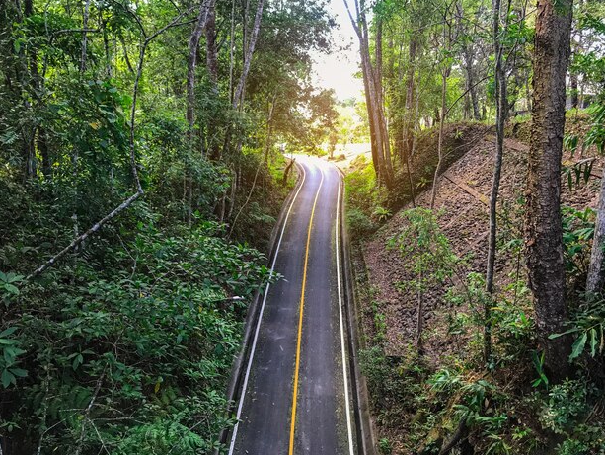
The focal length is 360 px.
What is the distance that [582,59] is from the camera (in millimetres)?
8030

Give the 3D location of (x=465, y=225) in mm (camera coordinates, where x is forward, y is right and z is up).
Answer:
(14726, 6615, 80)

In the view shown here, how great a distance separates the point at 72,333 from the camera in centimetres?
421

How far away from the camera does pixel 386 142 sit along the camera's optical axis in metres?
23.2

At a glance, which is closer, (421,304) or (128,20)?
(128,20)

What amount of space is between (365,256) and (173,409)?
15248 mm

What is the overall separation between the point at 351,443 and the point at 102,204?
9.89 metres

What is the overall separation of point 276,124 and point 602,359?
21452 millimetres

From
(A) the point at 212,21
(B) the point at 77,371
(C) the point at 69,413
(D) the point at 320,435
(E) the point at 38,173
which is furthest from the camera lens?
(A) the point at 212,21

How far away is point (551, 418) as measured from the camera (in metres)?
5.78

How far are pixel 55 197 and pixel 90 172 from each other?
2.87ft

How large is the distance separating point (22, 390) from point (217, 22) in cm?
1759

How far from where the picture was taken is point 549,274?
6.00 meters

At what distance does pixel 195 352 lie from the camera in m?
9.40

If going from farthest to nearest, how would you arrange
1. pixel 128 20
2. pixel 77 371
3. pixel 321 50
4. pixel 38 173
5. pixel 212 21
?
pixel 321 50
pixel 212 21
pixel 128 20
pixel 38 173
pixel 77 371

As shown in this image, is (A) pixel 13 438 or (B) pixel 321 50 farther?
(B) pixel 321 50

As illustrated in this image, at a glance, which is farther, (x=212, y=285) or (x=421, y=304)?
(x=421, y=304)

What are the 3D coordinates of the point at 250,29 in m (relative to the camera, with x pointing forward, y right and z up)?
(18.73, -2.69, 10.22)

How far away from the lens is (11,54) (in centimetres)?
538

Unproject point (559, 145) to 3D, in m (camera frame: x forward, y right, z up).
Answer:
(5.89, 4.17, 1.33)

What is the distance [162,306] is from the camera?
4928 mm

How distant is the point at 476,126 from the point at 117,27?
61.5ft

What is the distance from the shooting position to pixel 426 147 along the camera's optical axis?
2296cm
